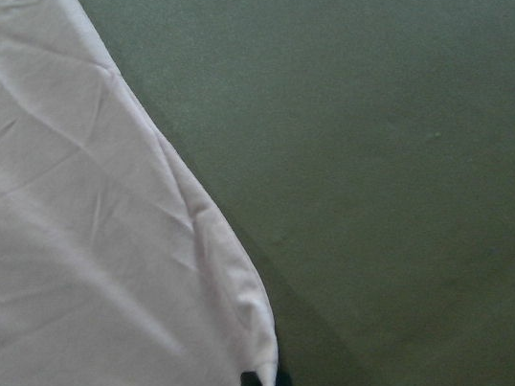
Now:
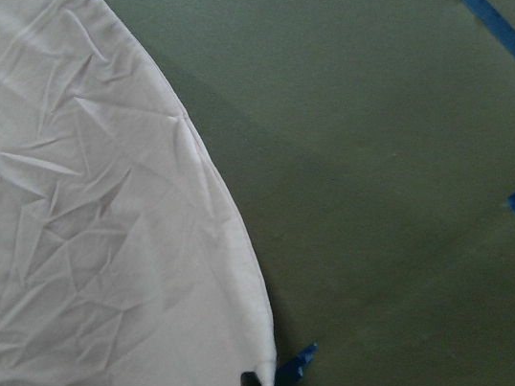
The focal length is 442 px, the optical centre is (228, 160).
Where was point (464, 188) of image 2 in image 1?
out of view
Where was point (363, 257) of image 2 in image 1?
[398, 272]
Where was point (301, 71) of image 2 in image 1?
[311, 26]
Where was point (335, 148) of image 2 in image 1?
[357, 124]
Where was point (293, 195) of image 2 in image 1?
[300, 185]
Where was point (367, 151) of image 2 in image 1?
[399, 129]
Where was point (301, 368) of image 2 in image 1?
out of view
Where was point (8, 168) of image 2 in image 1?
out of view
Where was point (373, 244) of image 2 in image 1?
[412, 255]
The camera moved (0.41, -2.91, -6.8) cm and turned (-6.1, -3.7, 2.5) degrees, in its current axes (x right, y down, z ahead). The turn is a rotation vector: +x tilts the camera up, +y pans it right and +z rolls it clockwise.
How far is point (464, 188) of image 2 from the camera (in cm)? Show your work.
Same point in image 1: out of view, so can't triangulate
Estimated depth ≈ 22.6 cm
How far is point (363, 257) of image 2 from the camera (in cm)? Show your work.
Same point in image 1: (398, 272)
Lens distortion: small
Corrected for the turn = (398, 272) rotated by (6.1, 3.7, -2.5) degrees = (432, 217)
Disparity in x = 432 − 363 = 69 px
Pixels from centre = 432 − 228 = 204 px
Depth = (focal length × move right − pixels from centre × move ahead) ÷ disparity = (442 × 0.41 − 204 × (-6.8)) ÷ 69 = (181.22 − (-1387.2)) ÷ 69 = 1568.42 ÷ 69 = 22.7 cm
